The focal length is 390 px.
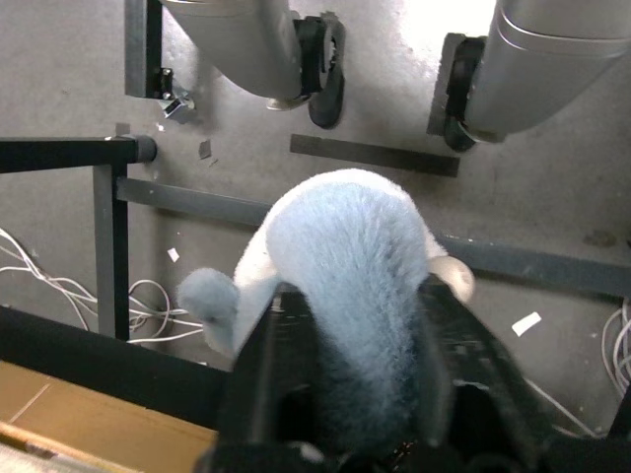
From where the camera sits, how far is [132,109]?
83.7cm

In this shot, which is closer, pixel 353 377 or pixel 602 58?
pixel 353 377

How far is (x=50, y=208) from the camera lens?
0.940 m

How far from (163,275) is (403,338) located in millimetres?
913

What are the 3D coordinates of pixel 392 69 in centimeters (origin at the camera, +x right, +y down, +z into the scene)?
(13.4, -30.6, 68.9)

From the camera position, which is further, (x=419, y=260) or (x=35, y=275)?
(x=35, y=275)

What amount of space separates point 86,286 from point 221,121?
1.800 ft

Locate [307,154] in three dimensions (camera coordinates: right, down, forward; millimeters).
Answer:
(-21, -170, 767)

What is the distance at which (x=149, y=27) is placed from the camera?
0.678m

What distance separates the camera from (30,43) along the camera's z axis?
0.861m

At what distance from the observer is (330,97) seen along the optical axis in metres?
0.686

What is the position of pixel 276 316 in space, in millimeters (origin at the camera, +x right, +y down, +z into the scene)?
(-8, 15, 78)

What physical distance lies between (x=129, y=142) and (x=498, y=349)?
2.816 ft

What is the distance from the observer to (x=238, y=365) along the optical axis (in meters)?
0.067

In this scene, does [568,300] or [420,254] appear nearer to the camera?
[420,254]

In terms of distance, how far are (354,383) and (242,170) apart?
774 mm

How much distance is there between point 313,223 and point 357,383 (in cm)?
3.6

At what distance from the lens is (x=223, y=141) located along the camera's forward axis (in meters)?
0.807

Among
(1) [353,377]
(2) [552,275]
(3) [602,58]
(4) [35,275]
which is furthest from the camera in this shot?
(4) [35,275]

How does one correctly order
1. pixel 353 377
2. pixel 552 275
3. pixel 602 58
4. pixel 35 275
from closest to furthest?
pixel 353 377 < pixel 602 58 < pixel 552 275 < pixel 35 275

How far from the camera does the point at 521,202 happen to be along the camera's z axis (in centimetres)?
69.6

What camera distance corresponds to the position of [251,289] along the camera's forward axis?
4.15 inches

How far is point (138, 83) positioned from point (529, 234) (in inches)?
29.95
